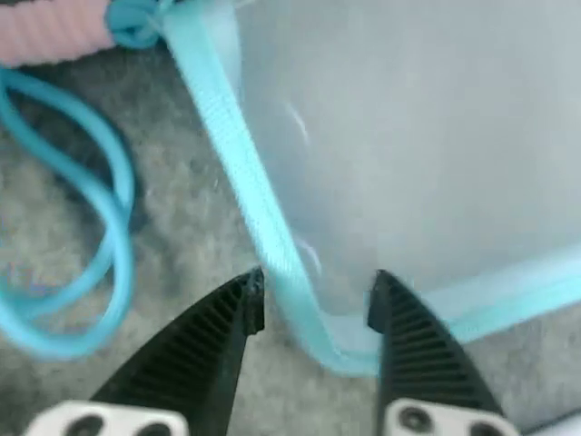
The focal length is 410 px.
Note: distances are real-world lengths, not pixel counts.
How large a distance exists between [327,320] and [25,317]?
103 millimetres

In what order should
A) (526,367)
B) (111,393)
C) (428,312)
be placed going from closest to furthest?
(111,393)
(428,312)
(526,367)

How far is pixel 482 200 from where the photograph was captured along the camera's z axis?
0.481 ft

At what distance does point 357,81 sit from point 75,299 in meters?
0.121

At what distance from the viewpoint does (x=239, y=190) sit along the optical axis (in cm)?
12.6

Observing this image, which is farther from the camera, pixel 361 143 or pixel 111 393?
pixel 361 143

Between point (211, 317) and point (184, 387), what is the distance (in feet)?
0.078

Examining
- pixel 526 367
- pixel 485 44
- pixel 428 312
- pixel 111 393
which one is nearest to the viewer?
pixel 111 393

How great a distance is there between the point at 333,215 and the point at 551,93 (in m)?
0.084

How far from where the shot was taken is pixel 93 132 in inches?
4.95

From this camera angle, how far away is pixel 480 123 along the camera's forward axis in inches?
5.46

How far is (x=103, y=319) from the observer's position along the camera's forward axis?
0.138 meters

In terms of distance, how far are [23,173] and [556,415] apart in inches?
9.03

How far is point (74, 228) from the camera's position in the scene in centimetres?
13.7

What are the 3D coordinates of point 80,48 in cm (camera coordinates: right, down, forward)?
(-6.2, -4.8, 11.7)

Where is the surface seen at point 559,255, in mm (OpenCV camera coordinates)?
(98, 14, 155)

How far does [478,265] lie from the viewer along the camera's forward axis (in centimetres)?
15.4

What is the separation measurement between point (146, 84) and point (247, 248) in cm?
6.2

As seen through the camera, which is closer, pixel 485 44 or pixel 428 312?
pixel 428 312

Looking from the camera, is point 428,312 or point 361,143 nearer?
point 428,312

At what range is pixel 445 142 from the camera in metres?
0.139

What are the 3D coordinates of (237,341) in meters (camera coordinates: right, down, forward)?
(-0.016, 0.032, 0.107)

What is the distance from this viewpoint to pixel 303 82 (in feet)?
0.425
